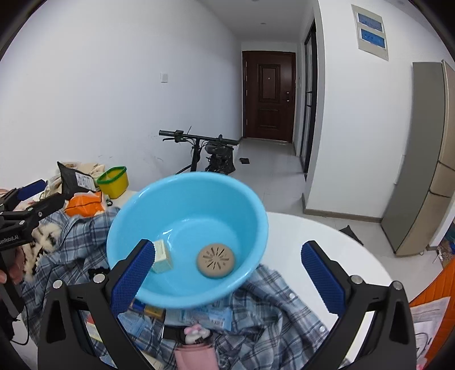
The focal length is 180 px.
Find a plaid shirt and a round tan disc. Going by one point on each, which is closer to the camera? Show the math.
Plaid shirt: pixel (273, 301), depth: about 24.9 cm
Round tan disc: pixel (216, 260), depth: about 34.3 cm
Depths: 24.9 < 34.3
Closer: plaid shirt
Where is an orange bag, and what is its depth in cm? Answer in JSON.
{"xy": [84, 203], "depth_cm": 43.3}
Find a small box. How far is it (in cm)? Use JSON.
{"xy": [161, 256], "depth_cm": 31.7}
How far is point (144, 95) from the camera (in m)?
1.009
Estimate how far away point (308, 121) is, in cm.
232.4
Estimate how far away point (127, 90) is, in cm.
84.6
